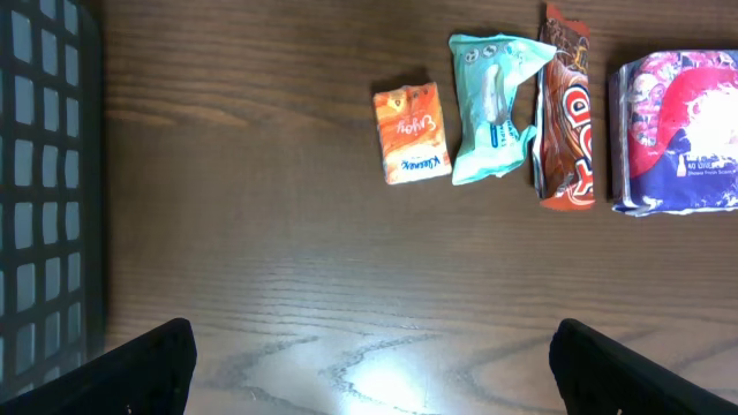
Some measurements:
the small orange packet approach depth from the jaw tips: 9.1 inches.
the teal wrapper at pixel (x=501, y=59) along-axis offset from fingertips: 9.2 inches.
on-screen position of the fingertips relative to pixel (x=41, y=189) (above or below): Below.
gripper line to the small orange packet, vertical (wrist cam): 0.6 inches up.
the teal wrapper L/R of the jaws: Right.
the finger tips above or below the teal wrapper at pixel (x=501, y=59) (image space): Below.
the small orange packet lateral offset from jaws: 1.1 inches to the right.
